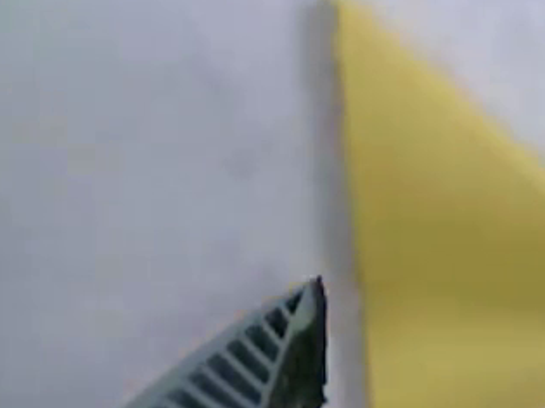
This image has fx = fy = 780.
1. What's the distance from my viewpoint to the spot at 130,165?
~14.1 cm
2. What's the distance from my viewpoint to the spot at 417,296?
~12.9 cm
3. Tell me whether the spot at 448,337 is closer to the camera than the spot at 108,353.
Yes
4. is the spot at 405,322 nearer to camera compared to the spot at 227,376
No
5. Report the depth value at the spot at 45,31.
~13.7 cm
